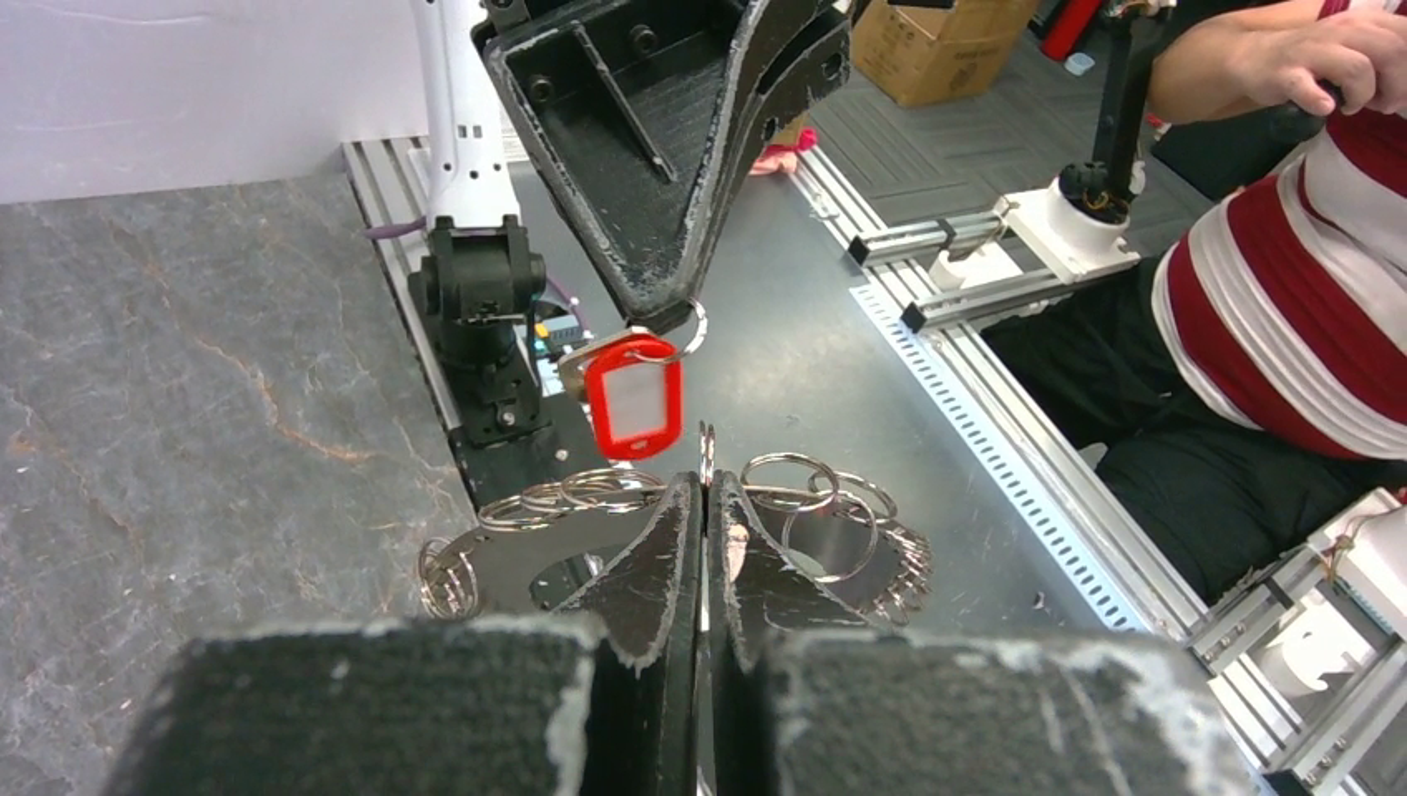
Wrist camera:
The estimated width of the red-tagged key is 21 mm.
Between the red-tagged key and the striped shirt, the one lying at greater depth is the striped shirt.
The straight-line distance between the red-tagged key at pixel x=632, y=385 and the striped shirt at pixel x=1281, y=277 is 874 mm.
